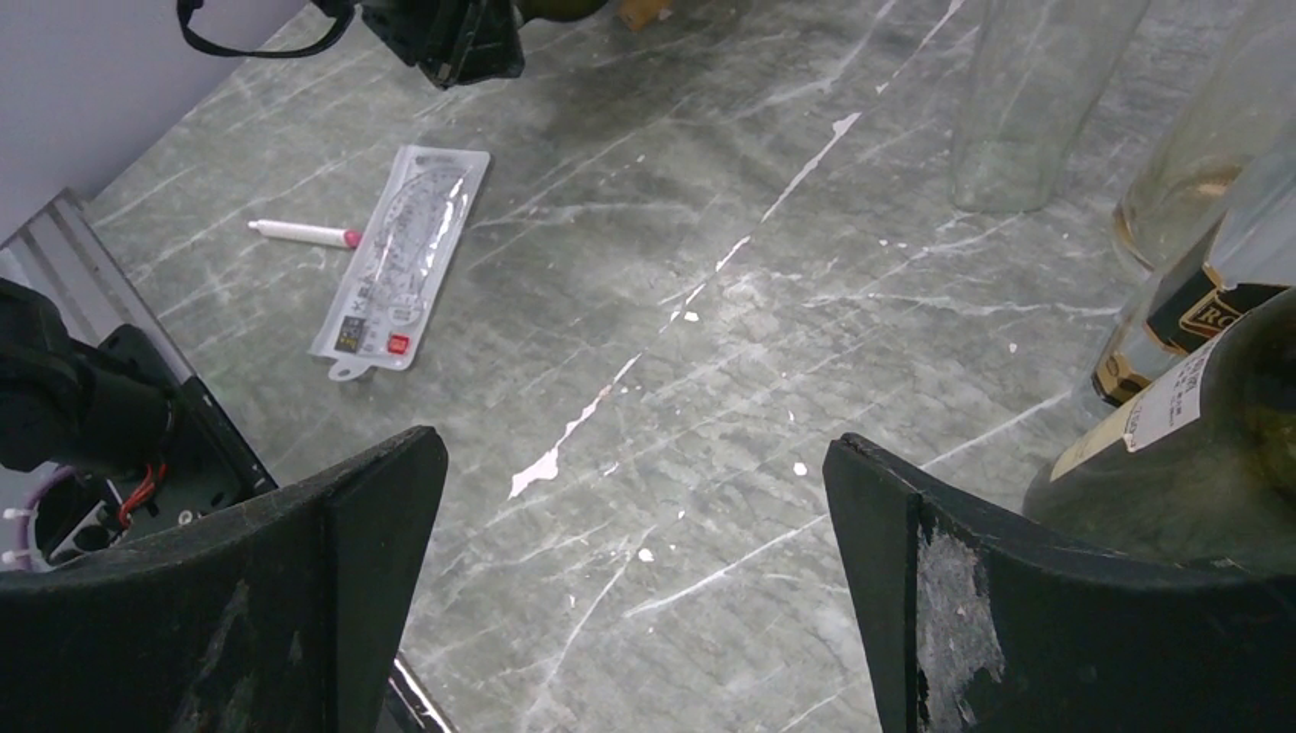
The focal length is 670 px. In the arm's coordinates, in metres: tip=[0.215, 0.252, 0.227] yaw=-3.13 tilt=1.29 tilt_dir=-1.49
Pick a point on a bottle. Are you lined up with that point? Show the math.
Bottle: at (1168, 487)
Spot straight below the gripper: (745, 562)
Gap right in the picture ≈ 0.135 m
Gap up in the picture ≈ -0.001 m
Picture right, in the arm's axes = (cos(yaw), sin(yaw)) = (cos(-3.13), sin(-3.13)) = (-1.000, -0.012)
Picture up, in the arm's axes = (-sin(yaw), cos(yaw)) = (0.012, -1.000)
Move = gap right · picture right + gap up · picture up = 0.135 · (-1.000, -0.012) + (-0.001) · (0.012, -1.000) = (-0.135, -0.001) m
Target = tip + move = (0.215, 0.252) + (-0.135, -0.001) = (0.080, 0.251) m
Length of the move = √((-0.135)² + (-0.001)²) = 0.135 m
Lined up (within 0.02 m)? 0.135 ≥ 0.02, so no
